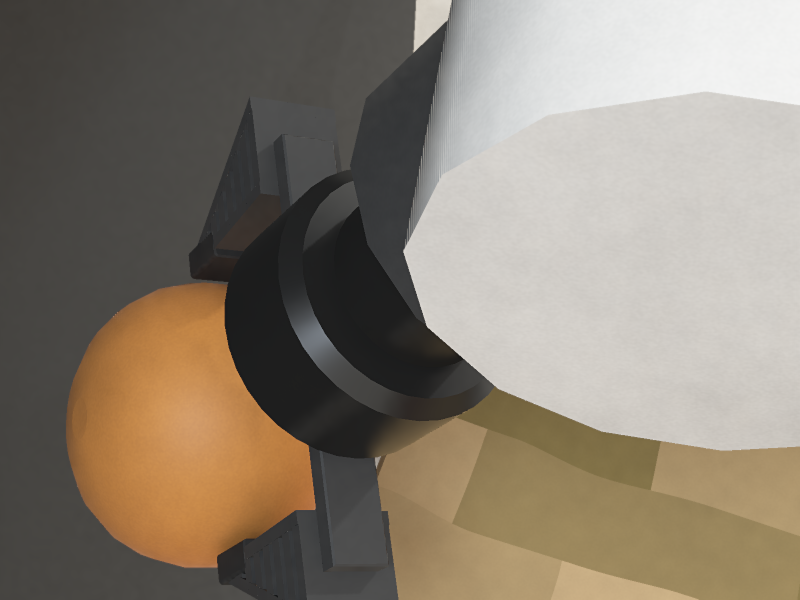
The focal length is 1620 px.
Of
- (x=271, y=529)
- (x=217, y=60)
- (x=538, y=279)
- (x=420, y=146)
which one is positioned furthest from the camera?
(x=217, y=60)

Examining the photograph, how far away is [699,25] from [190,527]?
24.0cm

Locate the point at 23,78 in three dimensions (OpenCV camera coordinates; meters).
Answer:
(-0.117, -0.069, 0.503)

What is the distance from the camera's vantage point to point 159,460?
41.4 centimetres

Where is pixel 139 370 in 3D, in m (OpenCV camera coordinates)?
(-0.067, 0.018, 0.419)

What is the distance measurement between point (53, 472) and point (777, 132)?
0.467 metres

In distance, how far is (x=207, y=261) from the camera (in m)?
0.447

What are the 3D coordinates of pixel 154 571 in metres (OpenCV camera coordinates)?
(-0.127, 0.140, 0.837)

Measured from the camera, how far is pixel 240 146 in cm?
43.0

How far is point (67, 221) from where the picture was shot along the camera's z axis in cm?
57.4

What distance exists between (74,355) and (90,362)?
0.630 ft

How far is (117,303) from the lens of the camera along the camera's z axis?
2.144 feet

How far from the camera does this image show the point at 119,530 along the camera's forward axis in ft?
1.419

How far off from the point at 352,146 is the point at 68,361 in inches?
16.16

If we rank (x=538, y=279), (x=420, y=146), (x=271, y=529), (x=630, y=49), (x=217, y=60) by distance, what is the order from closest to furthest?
(x=630, y=49)
(x=538, y=279)
(x=420, y=146)
(x=271, y=529)
(x=217, y=60)

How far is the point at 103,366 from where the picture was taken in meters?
0.428

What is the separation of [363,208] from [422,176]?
57 millimetres

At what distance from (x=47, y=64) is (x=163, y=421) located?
0.516ft

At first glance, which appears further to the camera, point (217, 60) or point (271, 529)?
point (217, 60)

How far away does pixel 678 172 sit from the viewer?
0.761ft

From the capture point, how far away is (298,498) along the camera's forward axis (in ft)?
1.412

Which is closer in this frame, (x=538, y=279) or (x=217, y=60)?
(x=538, y=279)

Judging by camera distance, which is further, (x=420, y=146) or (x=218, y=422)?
(x=218, y=422)
